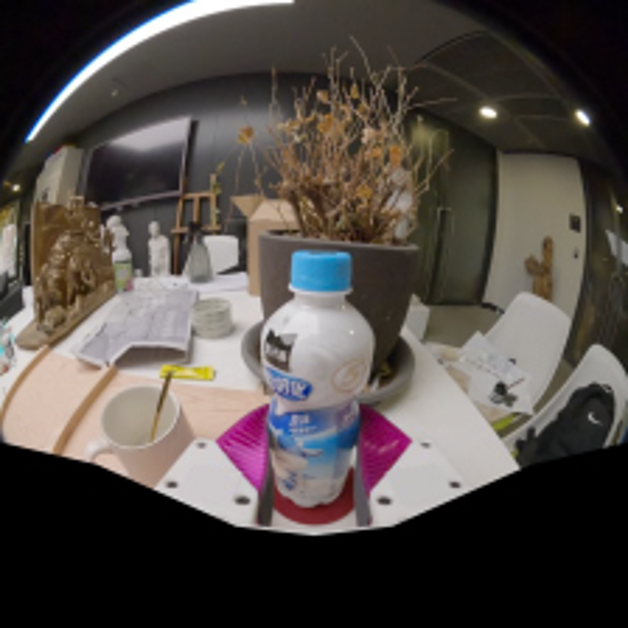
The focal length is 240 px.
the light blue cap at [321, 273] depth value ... 9.7 centimetres
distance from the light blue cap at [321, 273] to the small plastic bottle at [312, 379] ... 4.3 centimetres
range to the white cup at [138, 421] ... 18.3 centimetres
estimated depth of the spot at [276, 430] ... 11.8 centimetres
